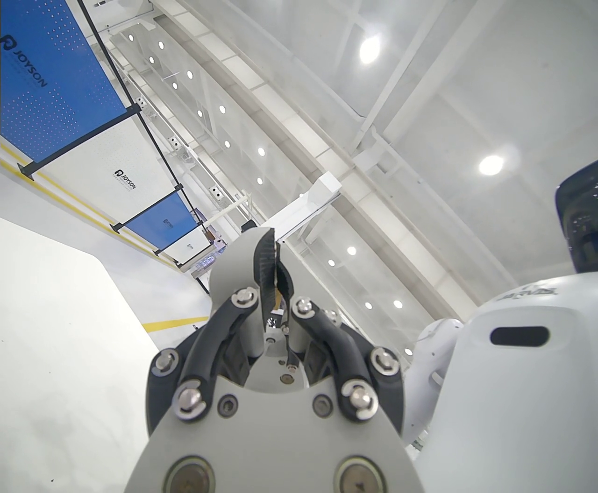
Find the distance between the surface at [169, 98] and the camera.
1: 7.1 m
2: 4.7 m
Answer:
1
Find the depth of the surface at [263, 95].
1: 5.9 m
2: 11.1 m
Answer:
1
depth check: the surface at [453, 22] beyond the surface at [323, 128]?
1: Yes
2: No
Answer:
2
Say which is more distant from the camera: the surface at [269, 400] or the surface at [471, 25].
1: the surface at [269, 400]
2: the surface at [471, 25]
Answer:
2
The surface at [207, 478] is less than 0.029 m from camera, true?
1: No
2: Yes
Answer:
1
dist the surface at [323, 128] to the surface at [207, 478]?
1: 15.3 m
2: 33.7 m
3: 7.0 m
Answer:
3
